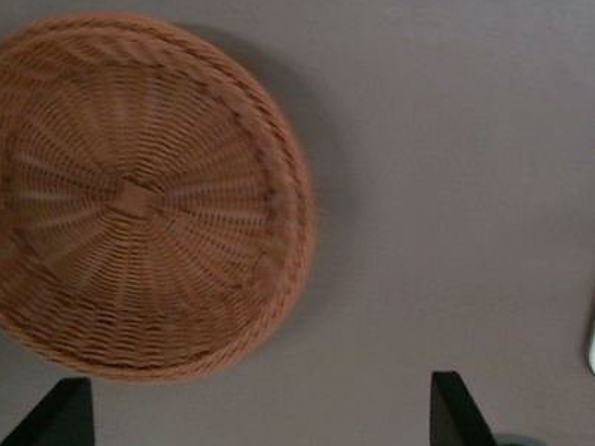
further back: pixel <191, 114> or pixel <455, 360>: pixel <455, 360>
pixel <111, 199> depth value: 0.49 m
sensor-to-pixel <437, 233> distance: 0.49 m
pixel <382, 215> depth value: 0.48 m
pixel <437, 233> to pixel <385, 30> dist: 0.17 m
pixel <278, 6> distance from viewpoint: 0.43 m
